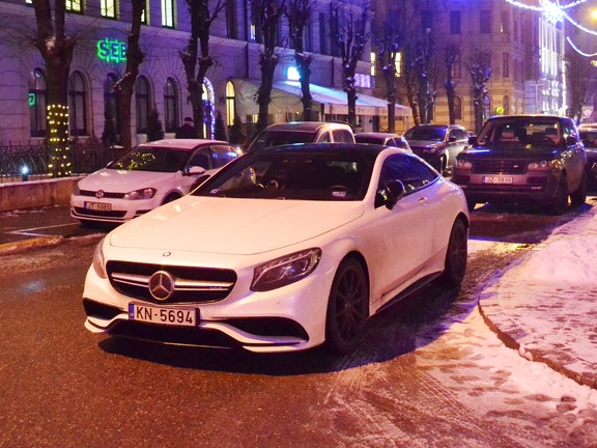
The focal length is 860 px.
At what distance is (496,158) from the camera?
1517cm

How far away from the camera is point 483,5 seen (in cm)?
7231

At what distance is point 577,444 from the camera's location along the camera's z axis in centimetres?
449

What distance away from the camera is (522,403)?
5.11 metres

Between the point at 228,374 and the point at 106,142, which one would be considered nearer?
the point at 228,374

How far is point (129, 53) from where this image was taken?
22.9 meters

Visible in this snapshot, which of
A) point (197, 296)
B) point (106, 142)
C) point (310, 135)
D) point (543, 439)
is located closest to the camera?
point (543, 439)

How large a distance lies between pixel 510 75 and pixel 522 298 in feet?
228

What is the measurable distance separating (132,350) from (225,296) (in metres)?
1.22

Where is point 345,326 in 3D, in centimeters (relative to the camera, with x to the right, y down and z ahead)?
(33, 71, 599)

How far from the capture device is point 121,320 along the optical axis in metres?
5.64

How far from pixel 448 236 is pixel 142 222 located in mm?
3201

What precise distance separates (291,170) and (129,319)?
2277mm

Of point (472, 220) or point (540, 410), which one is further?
point (472, 220)

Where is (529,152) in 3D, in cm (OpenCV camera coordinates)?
(409, -126, 1523)

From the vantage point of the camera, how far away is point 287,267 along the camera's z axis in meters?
5.49

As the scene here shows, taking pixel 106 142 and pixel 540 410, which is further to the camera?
pixel 106 142

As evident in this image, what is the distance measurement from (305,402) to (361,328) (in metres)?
1.23

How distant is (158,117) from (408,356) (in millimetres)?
27971

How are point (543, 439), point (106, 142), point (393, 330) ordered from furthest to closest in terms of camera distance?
point (106, 142), point (393, 330), point (543, 439)

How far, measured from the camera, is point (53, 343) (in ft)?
21.3

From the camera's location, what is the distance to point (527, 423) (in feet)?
15.7

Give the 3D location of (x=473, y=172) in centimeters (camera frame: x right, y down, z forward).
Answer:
(312, -92, 1533)
